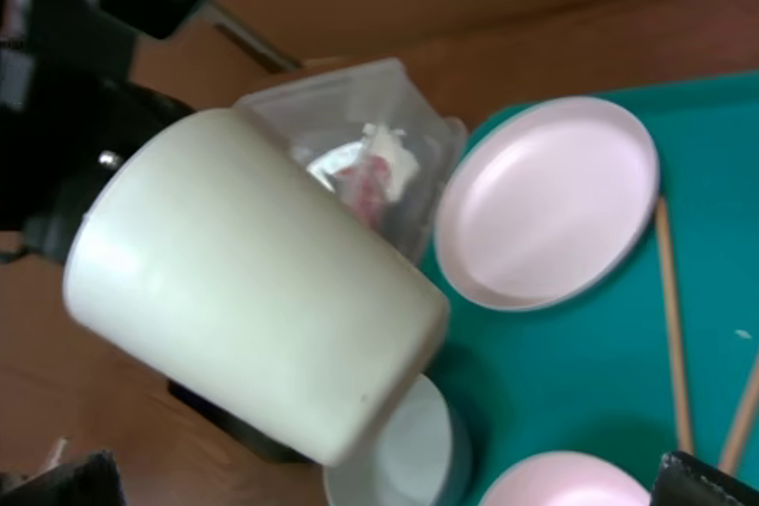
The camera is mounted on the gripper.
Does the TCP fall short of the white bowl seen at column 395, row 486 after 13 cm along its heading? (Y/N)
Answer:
Y
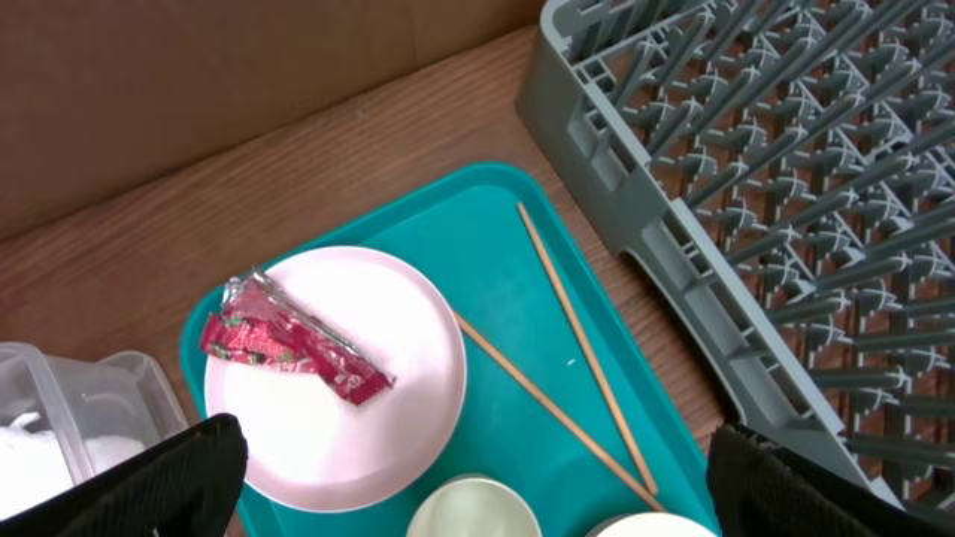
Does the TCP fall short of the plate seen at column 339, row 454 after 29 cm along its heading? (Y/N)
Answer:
N
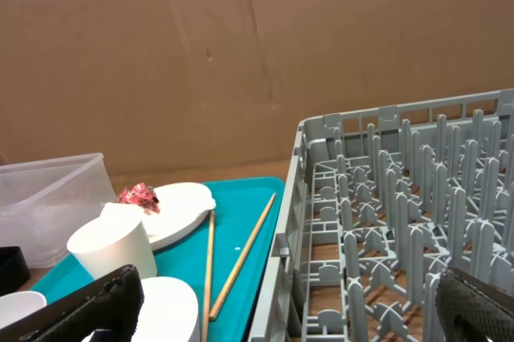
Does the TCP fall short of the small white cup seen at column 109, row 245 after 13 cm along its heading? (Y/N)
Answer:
Y
